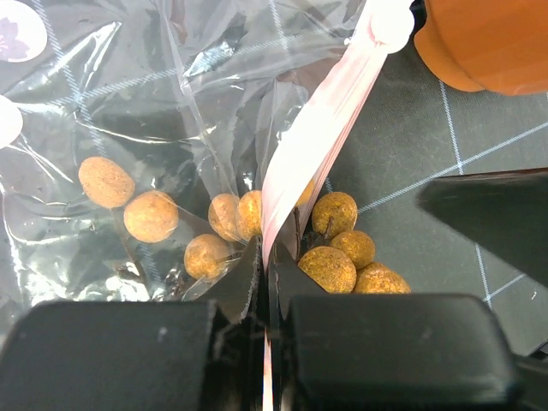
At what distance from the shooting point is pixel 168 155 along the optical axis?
0.564ft

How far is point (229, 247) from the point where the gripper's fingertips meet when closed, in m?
0.026

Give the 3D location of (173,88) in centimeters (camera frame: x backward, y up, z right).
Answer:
(-16.8, 6.0, -5.1)

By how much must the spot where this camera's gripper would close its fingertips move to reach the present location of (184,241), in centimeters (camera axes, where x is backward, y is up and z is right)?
(-2.7, 0.0, -4.4)

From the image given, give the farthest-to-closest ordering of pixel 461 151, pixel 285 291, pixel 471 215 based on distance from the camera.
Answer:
pixel 461 151
pixel 471 215
pixel 285 291

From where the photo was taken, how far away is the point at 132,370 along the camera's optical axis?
0.030 m

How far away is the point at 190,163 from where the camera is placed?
17.5 centimetres

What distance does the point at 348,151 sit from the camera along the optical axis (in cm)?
20.5

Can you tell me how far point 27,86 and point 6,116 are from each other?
16 mm

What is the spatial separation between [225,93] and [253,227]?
3.01 inches

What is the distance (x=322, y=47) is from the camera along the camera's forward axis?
19.3 centimetres

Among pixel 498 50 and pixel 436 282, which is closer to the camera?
pixel 498 50

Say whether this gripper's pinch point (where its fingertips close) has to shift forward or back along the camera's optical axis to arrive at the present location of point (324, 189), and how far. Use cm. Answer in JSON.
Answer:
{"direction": "forward", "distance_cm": 5.2}

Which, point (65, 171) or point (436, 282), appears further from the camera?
point (436, 282)

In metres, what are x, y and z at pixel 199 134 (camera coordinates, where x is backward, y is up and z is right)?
(-0.175, 0.038, -0.039)

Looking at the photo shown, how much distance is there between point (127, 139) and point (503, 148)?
0.260 metres

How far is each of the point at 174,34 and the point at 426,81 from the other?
161mm

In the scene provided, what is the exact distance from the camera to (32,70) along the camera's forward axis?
146 mm

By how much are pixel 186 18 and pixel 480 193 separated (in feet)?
0.506

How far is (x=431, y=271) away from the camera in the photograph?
235mm

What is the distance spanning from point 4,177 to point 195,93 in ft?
0.311

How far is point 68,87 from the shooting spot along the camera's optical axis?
152 millimetres

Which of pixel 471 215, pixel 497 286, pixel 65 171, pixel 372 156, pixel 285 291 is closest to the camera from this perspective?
pixel 285 291

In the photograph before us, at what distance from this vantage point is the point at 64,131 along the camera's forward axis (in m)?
0.154

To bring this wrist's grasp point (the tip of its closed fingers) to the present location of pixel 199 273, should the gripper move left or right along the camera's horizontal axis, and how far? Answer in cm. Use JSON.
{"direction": "left", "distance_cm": 3.3}

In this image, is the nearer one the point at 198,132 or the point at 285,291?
the point at 285,291

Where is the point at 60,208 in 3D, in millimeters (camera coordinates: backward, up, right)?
(-159, -1, -102)
